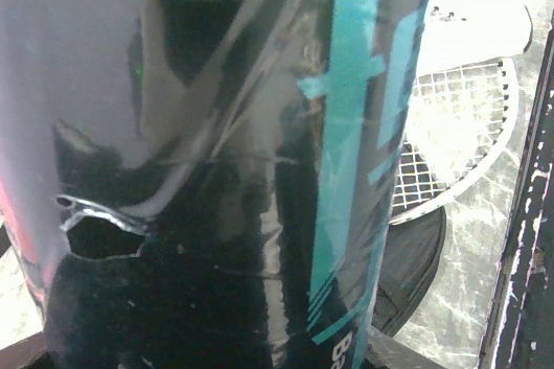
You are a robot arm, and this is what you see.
Operator: Facing the lens head-on, would the dark tube near x=189, y=117 be off to your right or left?
Robot: right
Operator: Measuring x from the photo's centre, increasing to the left, is the dark tube near x=189, y=117's horizontal error positive or negative?
Robot: positive
